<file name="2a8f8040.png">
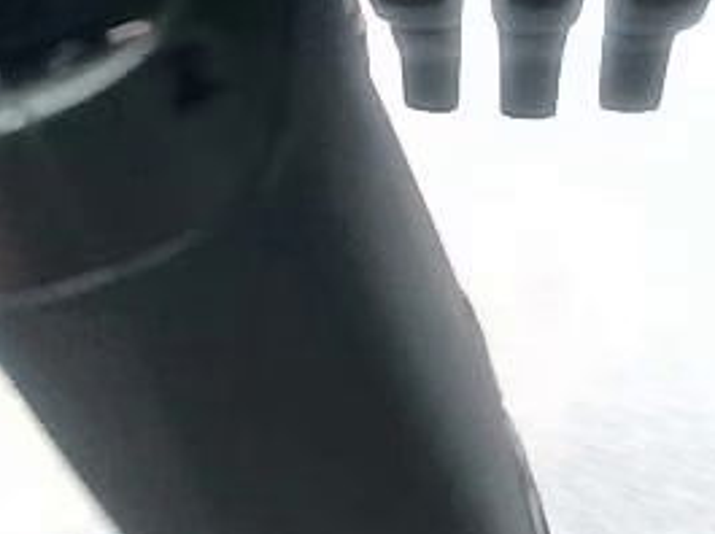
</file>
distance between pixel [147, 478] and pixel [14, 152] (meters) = 0.029
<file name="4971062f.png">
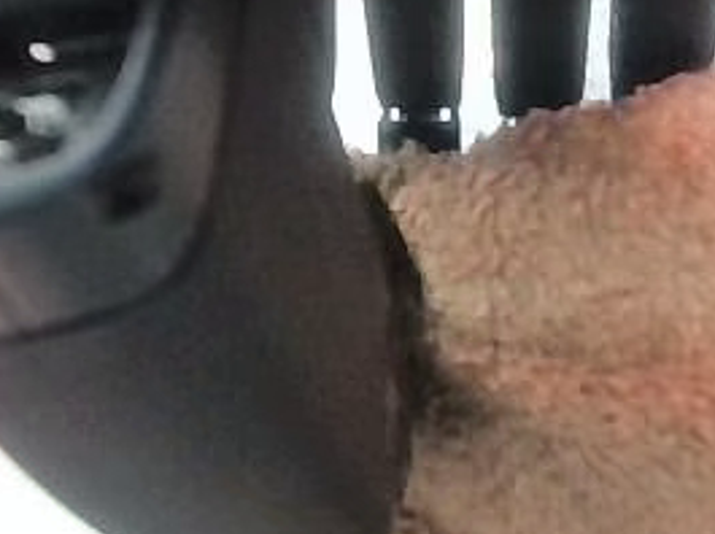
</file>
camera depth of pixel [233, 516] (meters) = 0.076
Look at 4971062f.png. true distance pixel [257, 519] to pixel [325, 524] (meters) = 0.008
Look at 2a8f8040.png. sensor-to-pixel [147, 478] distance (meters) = 0.069
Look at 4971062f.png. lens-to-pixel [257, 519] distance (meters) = 0.078
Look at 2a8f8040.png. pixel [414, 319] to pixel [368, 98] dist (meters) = 0.019
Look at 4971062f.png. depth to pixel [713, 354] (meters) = 0.088
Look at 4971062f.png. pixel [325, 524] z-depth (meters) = 0.083
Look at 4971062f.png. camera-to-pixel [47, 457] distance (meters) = 0.067
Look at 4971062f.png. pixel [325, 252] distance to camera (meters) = 0.070
